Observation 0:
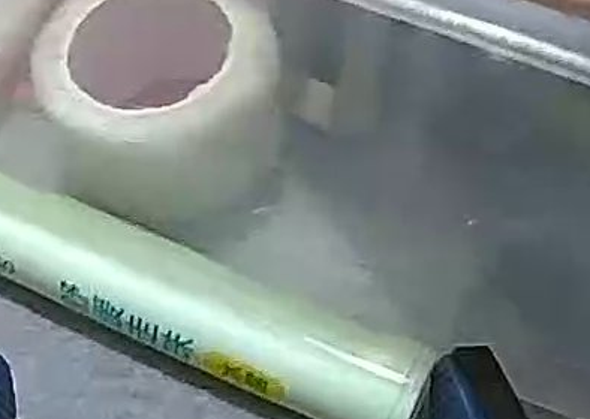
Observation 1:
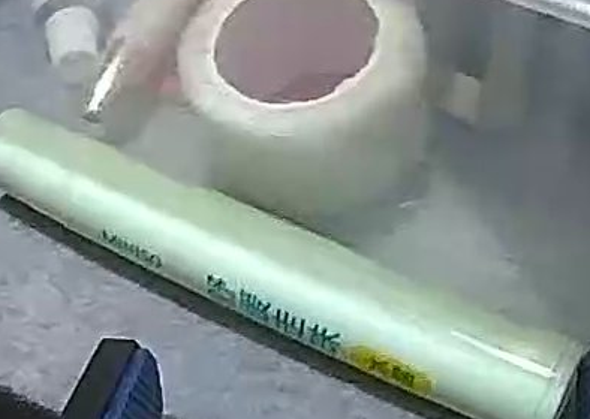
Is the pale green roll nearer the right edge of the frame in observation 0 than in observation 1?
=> no
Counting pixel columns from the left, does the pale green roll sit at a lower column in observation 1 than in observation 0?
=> no
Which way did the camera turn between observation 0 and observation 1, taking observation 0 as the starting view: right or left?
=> left
